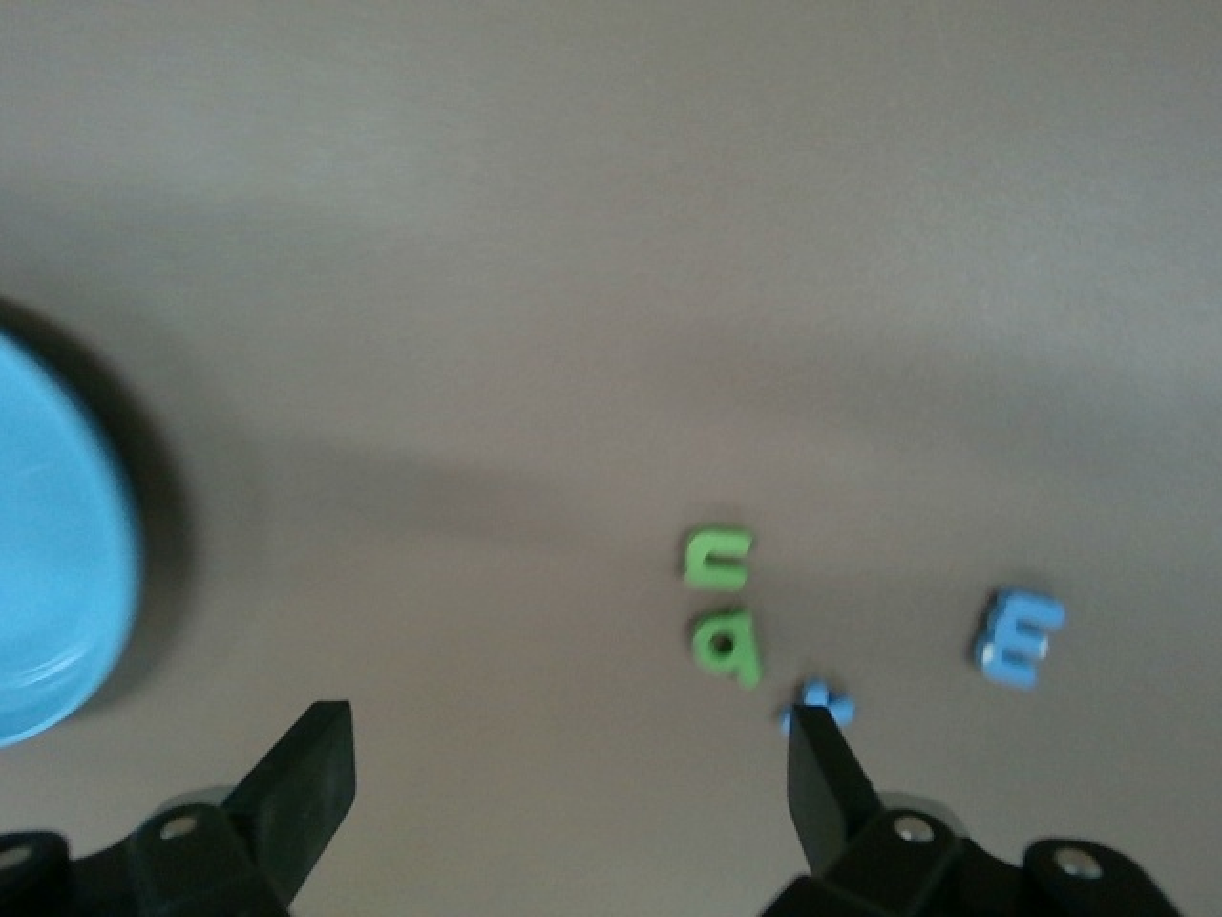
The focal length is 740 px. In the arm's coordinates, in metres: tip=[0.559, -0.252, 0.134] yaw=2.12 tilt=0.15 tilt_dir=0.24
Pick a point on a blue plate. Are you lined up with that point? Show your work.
Blue plate: pixel (58, 554)
Where the gripper would land: (606, 543)
Gap right in the picture ≈ -0.230 m
Gap up in the picture ≈ -0.002 m
Picture right, in the arm's axes = (cos(yaw), sin(yaw)) = (cos(2.12), sin(2.12)) = (-0.522, 0.853)
Picture up, in the arm's axes = (-sin(yaw), cos(yaw)) = (-0.853, -0.522)
Move = gap right × picture right + gap up × picture up = -0.230 × (-0.522, 0.853) + (-0.002) × (-0.853, -0.522) = (0.122, -0.195) m
Goal = tip + move = (0.559, -0.252) + (0.122, -0.195) = (0.681, -0.447) m
Distance to move = √(0.122² + (-0.195)²) = 0.230 m
Lined up (within 0.02 m)? 0.230 ≥ 0.02, so no
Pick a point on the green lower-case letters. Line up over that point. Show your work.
Green lower-case letters: pixel (743, 635)
Where the gripper would land: (606, 543)
Gap right in the picture ≈ 0.055 m
Gap up in the picture ≈ -0.037 m
Picture right, in the arm's axes = (cos(yaw), sin(yaw)) = (cos(2.12), sin(2.12)) = (-0.522, 0.853)
Picture up, in the arm's axes = (-sin(yaw), cos(yaw)) = (-0.853, -0.522)
Move = gap right × picture right + gap up × picture up = 0.055 × (-0.522, 0.853) + (-0.037) × (-0.853, -0.522) = (0.003, 0.066) m
Goal = tip + move = (0.559, -0.252) + (0.003, 0.066) = (0.562, -0.186) m
Distance to move = √(0.003² + 0.066²) = 0.066 m
Already lined up (within 0.02 m)? 0.066 ≥ 0.02, so no
